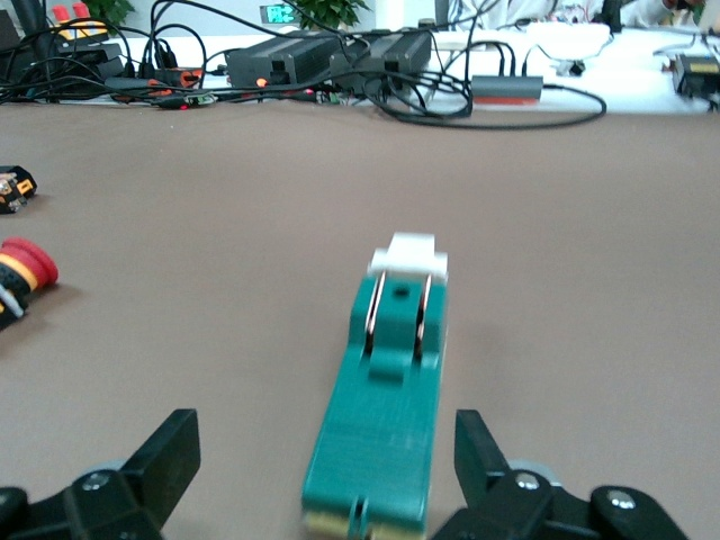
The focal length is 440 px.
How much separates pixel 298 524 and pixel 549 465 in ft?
0.340

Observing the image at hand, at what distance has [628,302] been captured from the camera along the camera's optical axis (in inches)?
10.01

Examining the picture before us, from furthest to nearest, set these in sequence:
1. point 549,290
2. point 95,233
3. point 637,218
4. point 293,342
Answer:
point 95,233, point 637,218, point 549,290, point 293,342

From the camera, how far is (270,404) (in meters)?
0.211

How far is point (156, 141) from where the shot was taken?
20.90 inches

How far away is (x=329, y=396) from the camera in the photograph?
21.3 centimetres

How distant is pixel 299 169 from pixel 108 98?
49.8 centimetres

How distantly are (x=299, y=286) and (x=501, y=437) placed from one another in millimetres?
153

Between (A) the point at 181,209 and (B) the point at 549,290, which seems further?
(A) the point at 181,209

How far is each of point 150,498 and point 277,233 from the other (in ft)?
0.794

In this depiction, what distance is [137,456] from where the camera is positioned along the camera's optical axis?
0.389ft

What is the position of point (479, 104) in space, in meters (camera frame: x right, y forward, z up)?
(0.155, 0.579, 0.228)

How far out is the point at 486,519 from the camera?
87 mm

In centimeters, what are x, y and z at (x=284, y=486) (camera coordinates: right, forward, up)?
(-3.2, 17.8, -8.7)

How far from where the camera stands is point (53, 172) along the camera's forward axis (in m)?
0.469

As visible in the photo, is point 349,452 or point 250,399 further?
point 250,399

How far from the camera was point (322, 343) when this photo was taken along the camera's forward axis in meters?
0.242
